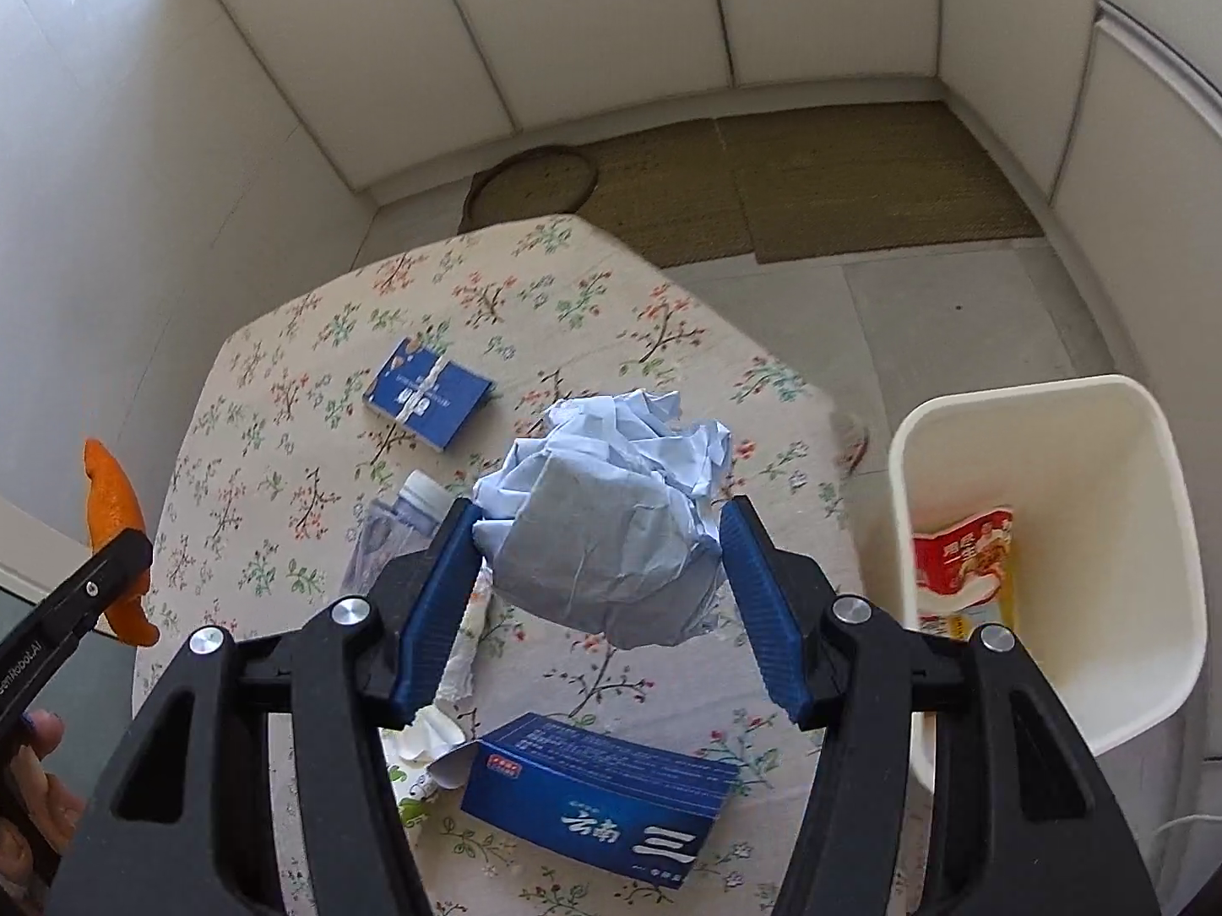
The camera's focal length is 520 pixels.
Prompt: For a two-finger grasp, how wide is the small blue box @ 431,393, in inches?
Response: It's about 2 in across.

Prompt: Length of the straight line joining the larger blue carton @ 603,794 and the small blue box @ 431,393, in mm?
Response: I'd say 262 mm.

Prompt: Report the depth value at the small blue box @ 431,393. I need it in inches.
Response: Estimated at 13 in.

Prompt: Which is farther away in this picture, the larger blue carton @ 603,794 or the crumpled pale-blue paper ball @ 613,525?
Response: the larger blue carton

